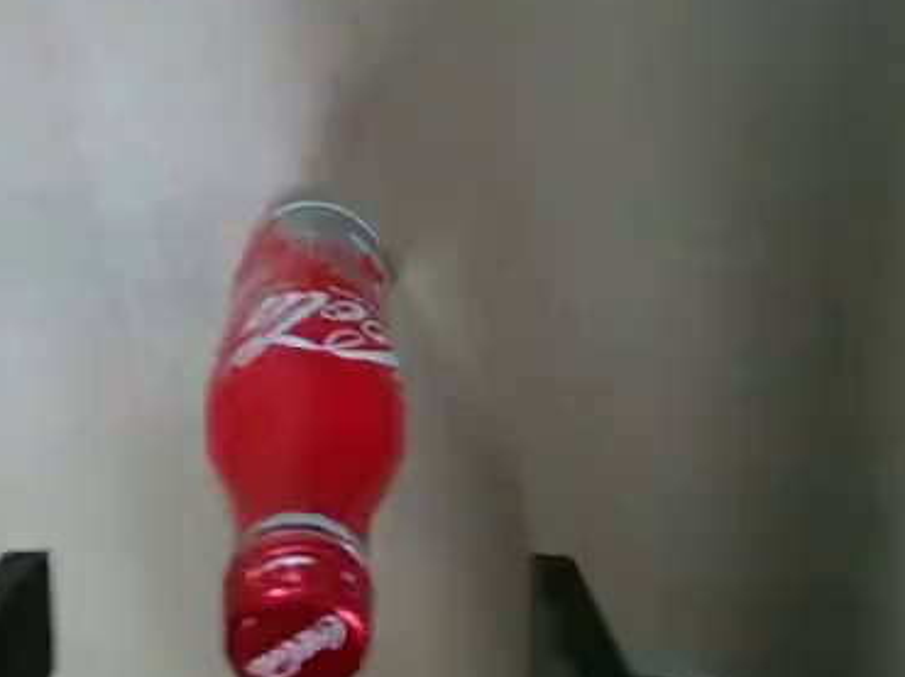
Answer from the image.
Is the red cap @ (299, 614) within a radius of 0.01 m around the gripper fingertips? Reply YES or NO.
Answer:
NO
